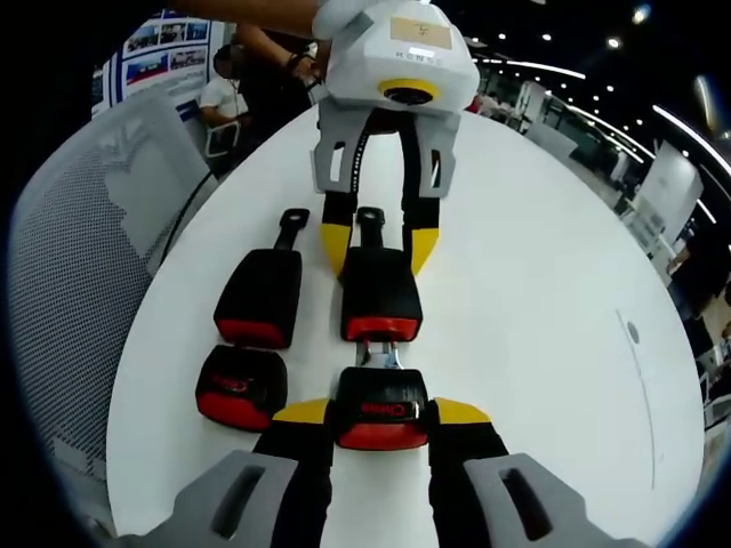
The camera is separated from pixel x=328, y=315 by 18.1 cm.
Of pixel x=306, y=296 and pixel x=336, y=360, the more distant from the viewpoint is pixel x=306, y=296.
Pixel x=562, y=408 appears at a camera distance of 14.5 cm.
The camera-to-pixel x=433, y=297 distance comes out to 20.5 cm.
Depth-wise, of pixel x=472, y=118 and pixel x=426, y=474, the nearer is pixel x=426, y=474.
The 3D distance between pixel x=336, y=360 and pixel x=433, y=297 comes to 9.8 cm.
